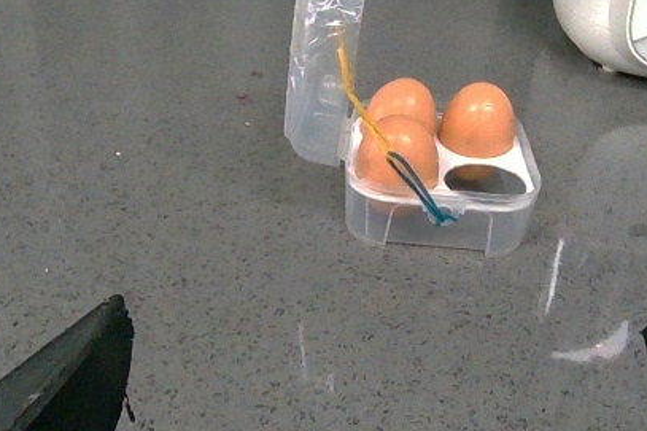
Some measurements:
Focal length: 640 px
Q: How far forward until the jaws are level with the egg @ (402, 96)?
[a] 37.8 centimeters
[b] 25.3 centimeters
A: b
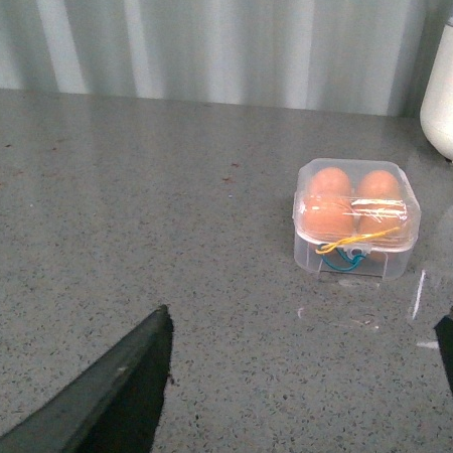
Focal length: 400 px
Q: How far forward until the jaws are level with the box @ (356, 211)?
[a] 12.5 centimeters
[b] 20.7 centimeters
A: b
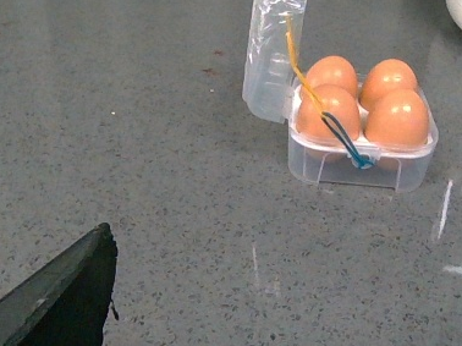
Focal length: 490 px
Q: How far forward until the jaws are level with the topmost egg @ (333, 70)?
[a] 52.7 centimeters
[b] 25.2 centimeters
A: b
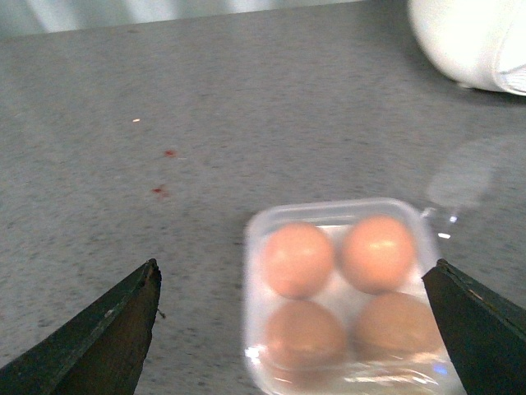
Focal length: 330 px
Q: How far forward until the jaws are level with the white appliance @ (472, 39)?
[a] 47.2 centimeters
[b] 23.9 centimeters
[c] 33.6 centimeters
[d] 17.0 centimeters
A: b
